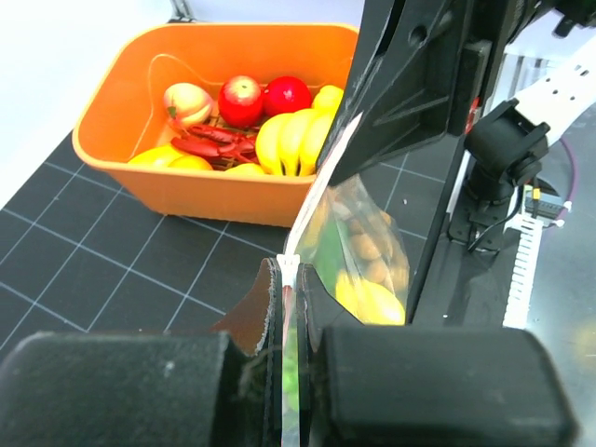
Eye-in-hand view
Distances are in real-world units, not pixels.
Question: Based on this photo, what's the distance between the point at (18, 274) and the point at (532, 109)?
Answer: 75.9 cm

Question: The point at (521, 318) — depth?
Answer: 45.5 cm

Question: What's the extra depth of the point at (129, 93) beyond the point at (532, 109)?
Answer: 15.1 cm

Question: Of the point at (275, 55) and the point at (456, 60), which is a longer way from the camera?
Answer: the point at (275, 55)

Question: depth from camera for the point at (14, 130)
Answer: 64.3 cm

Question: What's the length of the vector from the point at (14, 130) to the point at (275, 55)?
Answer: 48.5 cm

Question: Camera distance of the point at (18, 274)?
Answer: 57.4 cm

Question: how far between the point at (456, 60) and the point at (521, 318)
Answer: 39.2 cm

